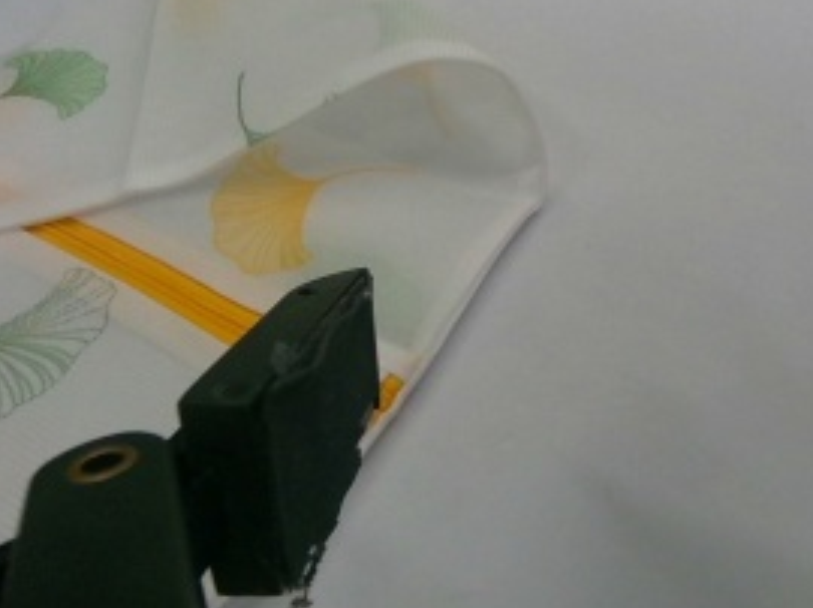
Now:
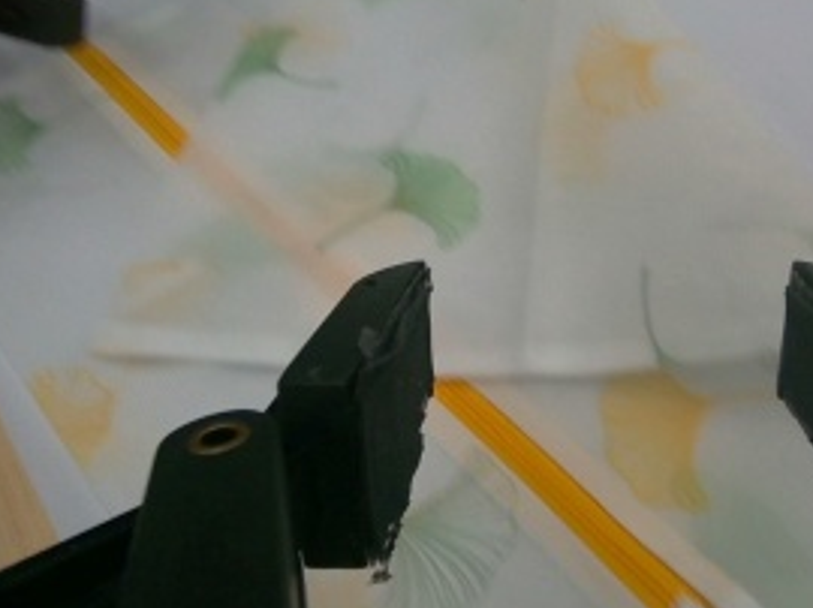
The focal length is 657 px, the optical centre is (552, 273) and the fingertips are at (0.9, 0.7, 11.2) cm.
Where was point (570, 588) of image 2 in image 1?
[160, 353]
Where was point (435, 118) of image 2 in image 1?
[69, 21]
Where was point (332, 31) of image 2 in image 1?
out of view
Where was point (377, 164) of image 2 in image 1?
[0, 66]
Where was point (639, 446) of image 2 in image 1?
[249, 231]
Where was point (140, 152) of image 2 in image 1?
out of view
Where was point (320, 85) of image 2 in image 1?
out of view
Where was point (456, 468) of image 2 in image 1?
[48, 286]
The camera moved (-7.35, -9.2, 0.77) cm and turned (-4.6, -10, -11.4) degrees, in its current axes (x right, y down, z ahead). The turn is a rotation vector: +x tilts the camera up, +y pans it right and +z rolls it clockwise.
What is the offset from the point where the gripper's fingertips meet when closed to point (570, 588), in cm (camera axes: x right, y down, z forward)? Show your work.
Same point in image 1: (160, 353)
Lens distortion: small
Corrected for the turn = (160, 353) rotated by (4.6, 10, 11.4) degrees = (300, 234)
Parallax in y = 234 − 588 = -354 px
Pixels from centre = 234 − 273 = -39 px
Depth = (focal length × move down − pixels from centre × move ahead) ÷ parallax = (657 × (-9.2) − (-39) × 0.77) ÷ (-354) = (-6044.4 − (-30.03)) ÷ (-354) = -6014.37 ÷ (-354) = 17.0 cm
Right of the camera = (x − centre x) × depth ÷ focal length = (570 − 552) × 17.0 ÷ 657 = 0.5 cm
Down from the camera = (y − centre y) × depth ÷ focal length = (588 − 273) × 17.0 ÷ 657 = 8.2 cm
From the fingertips = (right, down, depth) − fingertips = (0.5, 8.2, 17.0) − (0.9, 0.7, 11.2) = (-0.4, 7.5, 5.8) cm
Between the fingers? no
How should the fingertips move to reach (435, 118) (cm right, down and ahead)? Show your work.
Same point in image 1: (69, 21)
Lens distortion: small
Corrected for the turn = (69, 21) rotated by (4.6, 10, 11.4) degrees = (270, -89)
Parallax in y = -89 − 118 = -207 px
Pixels from centre = -89 − 273 = -362 px
Depth = (focal length × move down − pixels from centre × move ahead) ÷ parallax = (657 × (-9.2) − (-362) × 0.77) ÷ (-207) = (-6044.4 − (-278.74)) ÷ (-207) = -5765.66 ÷ (-207) = 27.9 cm
Right of the camera = (x − centre x) × depth ÷ focal length = (435 − 552) × 27.9 ÷ 657 = -5.0 cm
Down from the camera = (y − centre y) × depth ÷ focal length = (118 − 273) × 27.9 ÷ 657 = -6.6 cm
From the fingertips = (right, down, depth) − fingertips = (-5.0, -6.6, 27.9) − (0.9, 0.7, 11.2) = (-5.9, -7.3, 16.7) cm
Between the fingers? no
